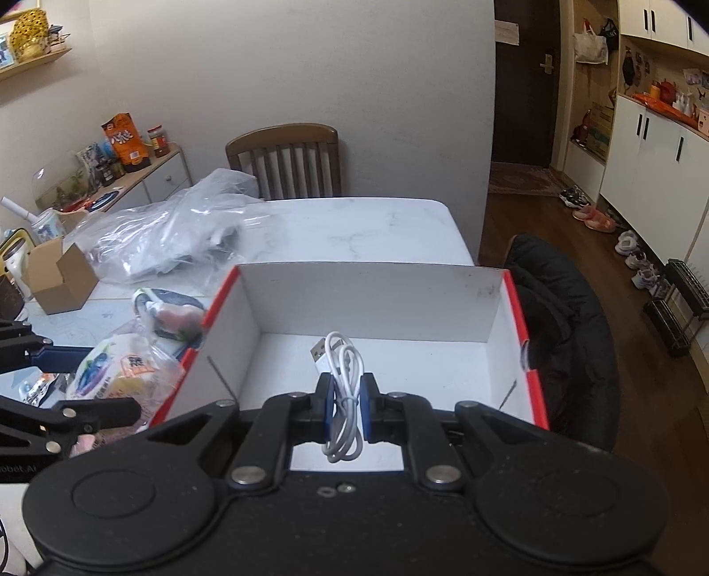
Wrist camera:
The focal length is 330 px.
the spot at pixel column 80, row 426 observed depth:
11.2 centimetres
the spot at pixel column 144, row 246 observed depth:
50.0 centimetres
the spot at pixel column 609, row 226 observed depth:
172.0 centimetres
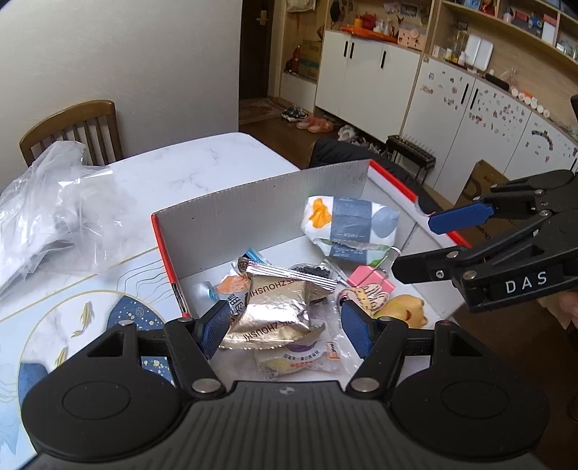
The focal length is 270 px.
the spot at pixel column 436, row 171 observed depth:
165.7 centimetres
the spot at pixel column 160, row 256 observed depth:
33.5 centimetres
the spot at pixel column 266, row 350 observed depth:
22.2 centimetres
